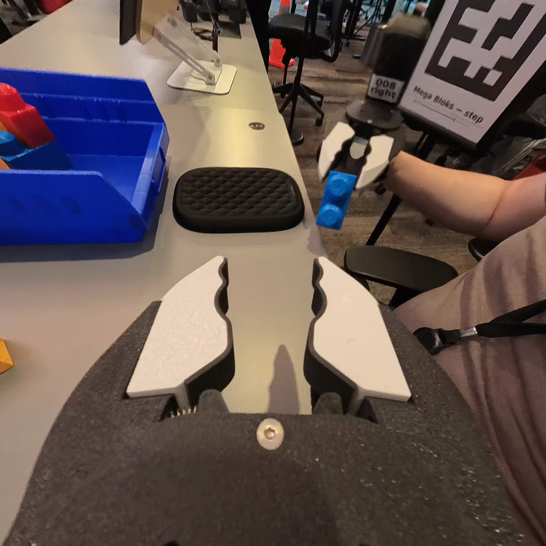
Find the real distance, not the image one, between the blue block at 32,153 and the orange block at 4,357. In mm, please. No need to be exact.
=> 261 mm.
Find the depth of the grey table at 266,310. In mm, please. No need to be exact.
=> 251 mm.
What's the range from the camera to the blue bin at 88,183 in mm? No need to be exact.
=> 197 mm.
Quick one: depth of the red block at 20,124 in mm? No need to be exact.
=> 274 mm.
